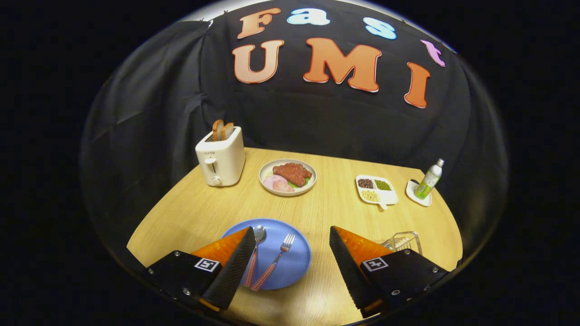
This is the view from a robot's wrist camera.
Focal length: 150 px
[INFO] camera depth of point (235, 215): 37.3 cm
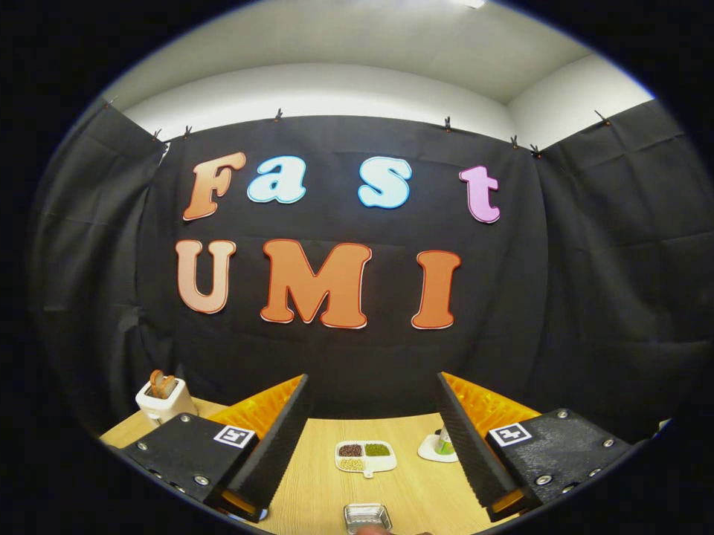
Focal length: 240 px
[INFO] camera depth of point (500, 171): 87.0 cm
